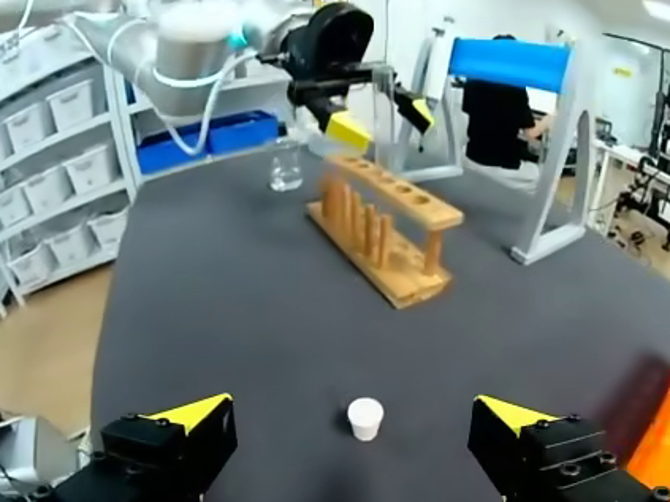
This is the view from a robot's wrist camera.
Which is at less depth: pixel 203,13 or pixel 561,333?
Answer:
Pixel 561,333 is nearer the lens.
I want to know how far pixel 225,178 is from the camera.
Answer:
Estimated at 689 millimetres.
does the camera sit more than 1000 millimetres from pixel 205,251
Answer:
No
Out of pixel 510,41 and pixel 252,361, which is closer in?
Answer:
The nearer one is pixel 252,361.
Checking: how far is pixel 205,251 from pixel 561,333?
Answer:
430 millimetres or so.
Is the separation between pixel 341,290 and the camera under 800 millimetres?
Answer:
Yes
